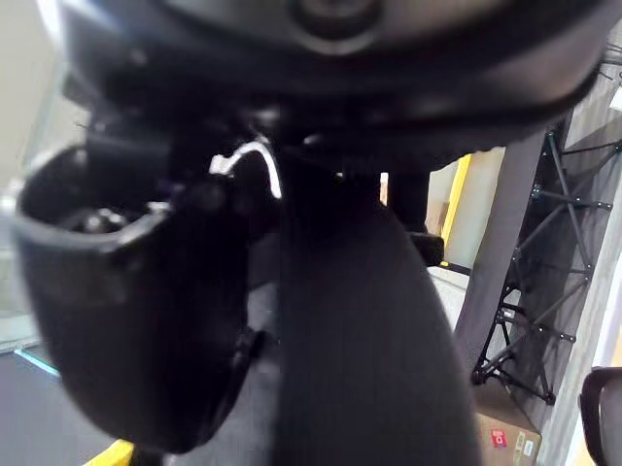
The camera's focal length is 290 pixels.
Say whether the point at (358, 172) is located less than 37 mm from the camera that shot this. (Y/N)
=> N
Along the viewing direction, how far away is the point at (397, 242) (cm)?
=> The point at (397, 242) is at a depth of 6.7 cm.
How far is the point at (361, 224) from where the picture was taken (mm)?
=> From where the picture was taken, the point at (361, 224) is about 69 mm away.
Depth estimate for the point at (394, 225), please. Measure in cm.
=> From the viewpoint of this photo, the point at (394, 225) is 7.0 cm away.
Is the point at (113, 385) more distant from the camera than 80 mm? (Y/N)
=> N
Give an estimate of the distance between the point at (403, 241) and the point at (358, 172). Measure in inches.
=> The actual distance between the point at (403, 241) and the point at (358, 172) is close to 0.8 in.
